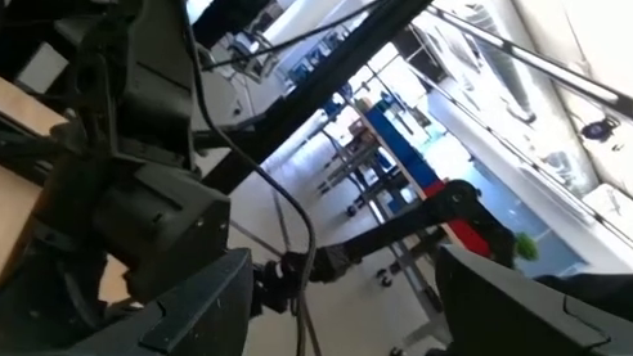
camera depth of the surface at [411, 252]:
384.3cm
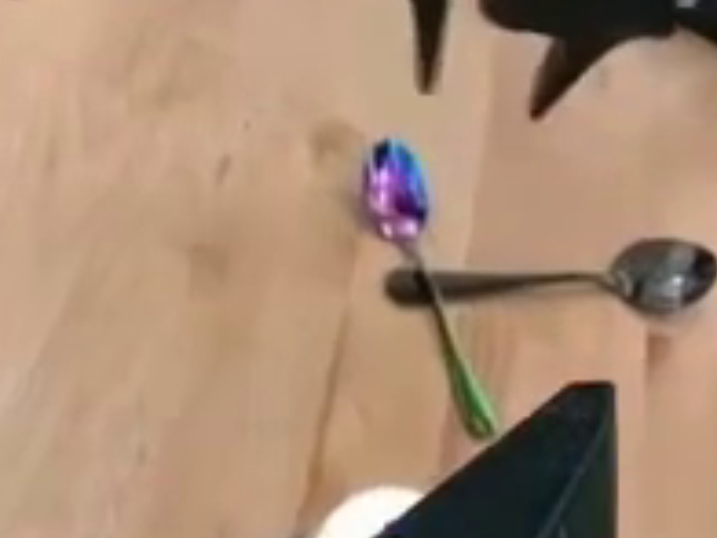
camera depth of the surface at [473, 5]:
62.5cm
